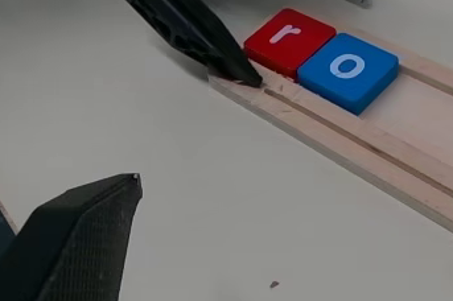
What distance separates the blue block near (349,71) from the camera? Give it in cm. 21.7 centimeters.
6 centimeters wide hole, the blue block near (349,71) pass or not Yes.
